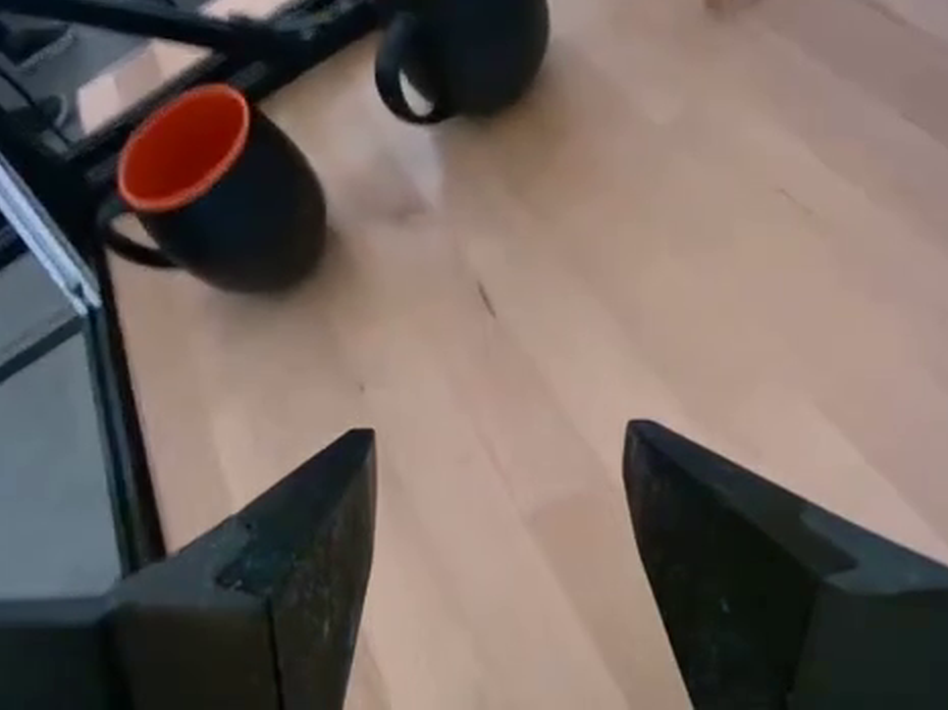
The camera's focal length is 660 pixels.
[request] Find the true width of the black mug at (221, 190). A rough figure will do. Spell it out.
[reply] Twelve centimetres.
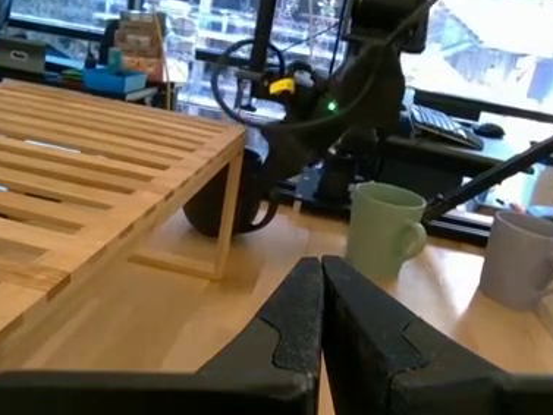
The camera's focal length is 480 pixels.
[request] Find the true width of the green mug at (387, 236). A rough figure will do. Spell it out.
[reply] Nine centimetres.
